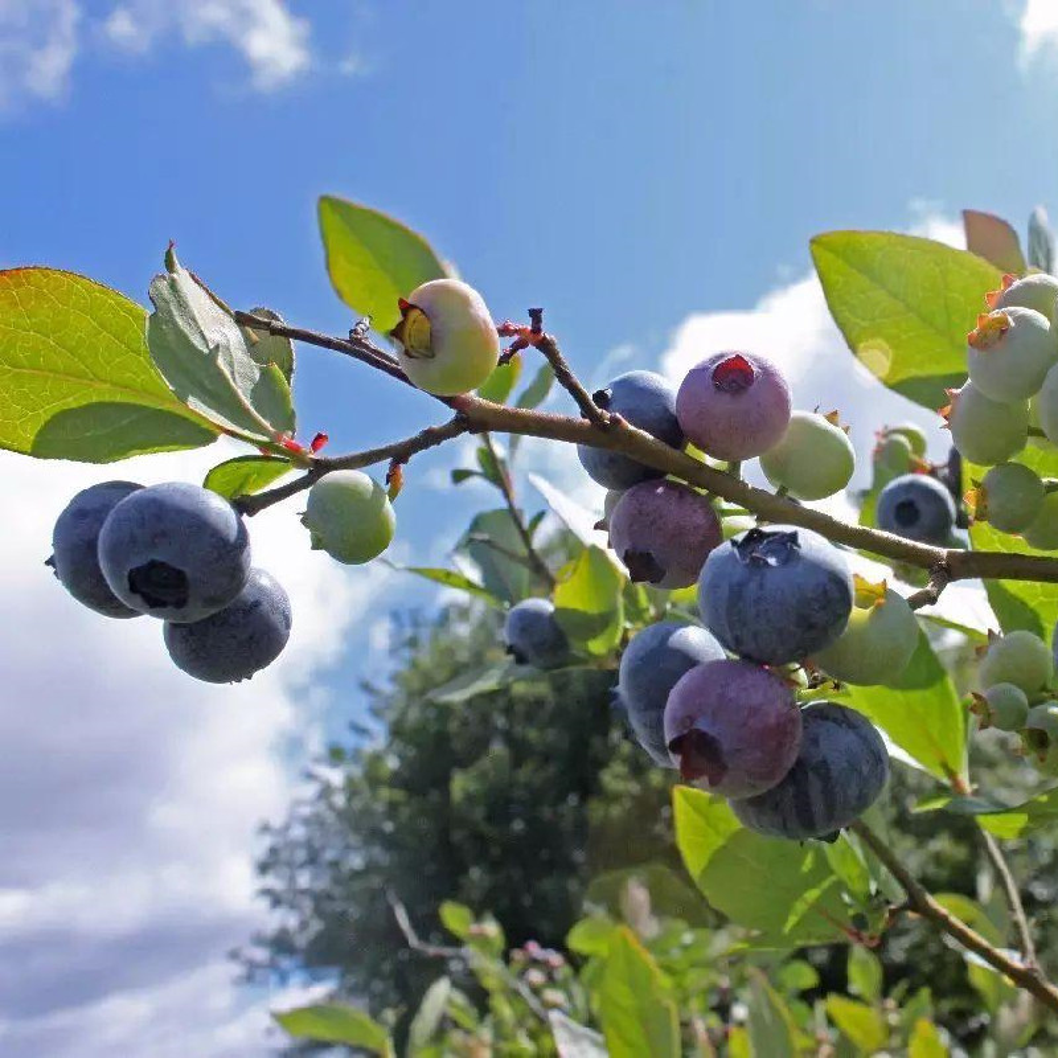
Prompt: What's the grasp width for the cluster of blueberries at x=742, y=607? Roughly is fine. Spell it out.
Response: four centimetres

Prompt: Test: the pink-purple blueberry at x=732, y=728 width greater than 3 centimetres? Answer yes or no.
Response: no

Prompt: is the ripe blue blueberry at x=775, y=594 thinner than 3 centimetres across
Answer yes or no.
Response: yes

